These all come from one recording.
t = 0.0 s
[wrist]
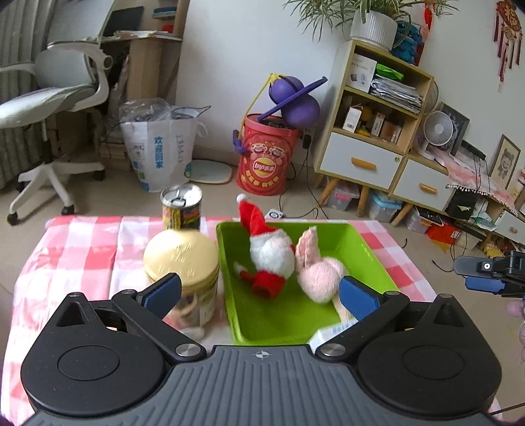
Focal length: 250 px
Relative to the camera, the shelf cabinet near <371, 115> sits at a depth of 100 centimetres.
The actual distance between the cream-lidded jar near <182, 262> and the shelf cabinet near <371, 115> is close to 111 centimetres.
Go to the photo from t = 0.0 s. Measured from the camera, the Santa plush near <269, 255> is 32 centimetres away.
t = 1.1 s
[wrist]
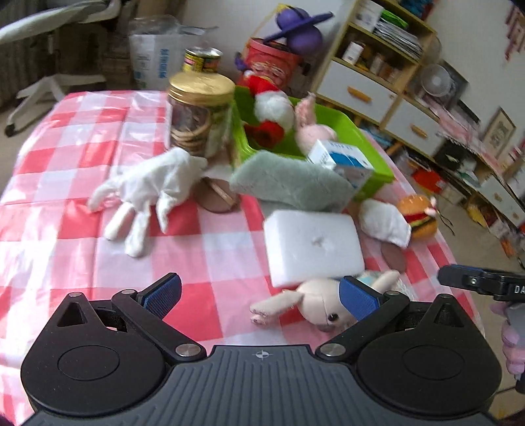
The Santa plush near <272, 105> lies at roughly 34 centimetres from the camera.
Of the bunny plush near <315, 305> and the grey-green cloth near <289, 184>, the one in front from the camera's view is the bunny plush.
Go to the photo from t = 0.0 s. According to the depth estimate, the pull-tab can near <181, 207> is 28 centimetres from the camera.
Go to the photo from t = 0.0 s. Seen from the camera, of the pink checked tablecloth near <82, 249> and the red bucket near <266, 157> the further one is the red bucket.
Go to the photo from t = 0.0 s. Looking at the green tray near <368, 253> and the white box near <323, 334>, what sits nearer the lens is the white box.
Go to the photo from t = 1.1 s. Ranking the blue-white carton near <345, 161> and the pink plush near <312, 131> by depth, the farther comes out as the pink plush.
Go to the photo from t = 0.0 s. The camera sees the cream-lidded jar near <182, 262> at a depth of 24 centimetres.
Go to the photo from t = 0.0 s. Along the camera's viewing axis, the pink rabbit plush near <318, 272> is 33 centimetres out.
